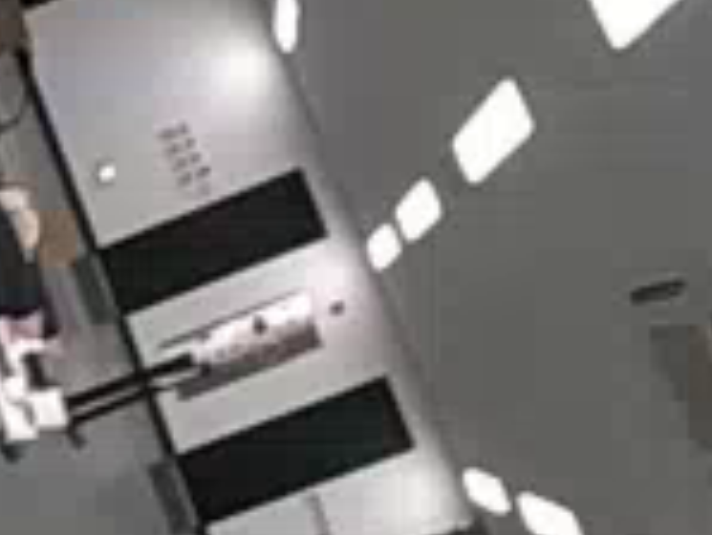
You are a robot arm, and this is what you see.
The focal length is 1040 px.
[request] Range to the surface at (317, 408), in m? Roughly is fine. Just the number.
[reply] 10.4
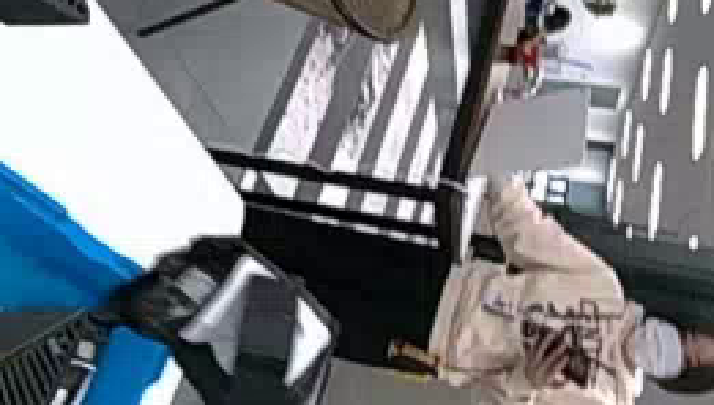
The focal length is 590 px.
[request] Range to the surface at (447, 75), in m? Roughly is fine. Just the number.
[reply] 6.1
